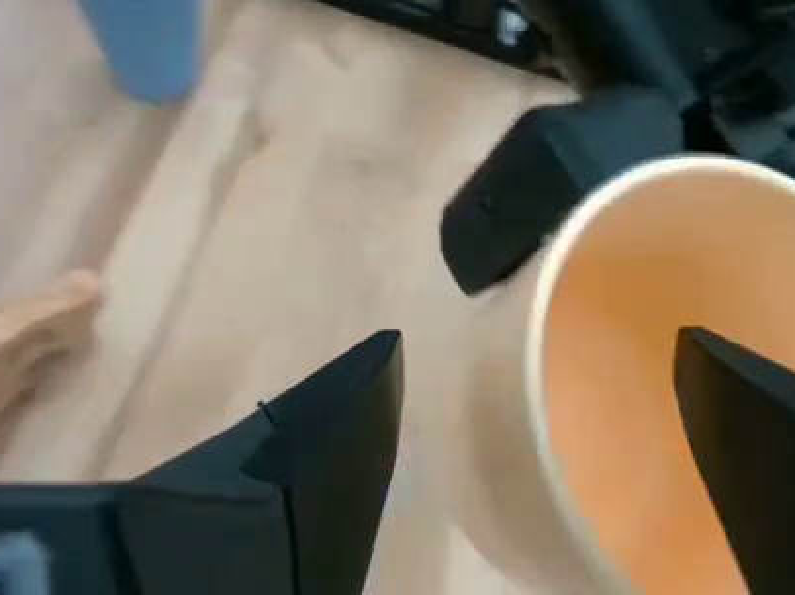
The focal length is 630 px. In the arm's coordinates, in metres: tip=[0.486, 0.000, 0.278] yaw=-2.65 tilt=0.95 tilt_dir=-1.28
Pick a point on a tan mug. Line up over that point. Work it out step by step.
Tan mug: at (701, 243)
Going straight down, the gripper lands at: (354, 549)
Error right in the picture ≈ 0.041 m
Error up in the picture ≈ 0.032 m
Picture right, in the arm's axes = (cos(yaw), sin(yaw)) = (cos(-2.65), sin(-2.65)) = (-0.882, -0.472)
Picture up, in the arm's axes = (-sin(yaw), cos(yaw)) = (0.472, -0.882)
Move = error right × picture right + error up × picture up = 0.041 × (-0.882, -0.472) + 0.032 × (0.472, -0.882) = (-0.021, -0.048) m
Goal = tip + move = (0.486, 0.000) + (-0.021, -0.048) = (0.465, -0.048) m
Distance to move = √((-0.021)² + (-0.048)²) = 0.052 m
Already lined up (within 0.02 m)? 0.052 ≥ 0.02, so no
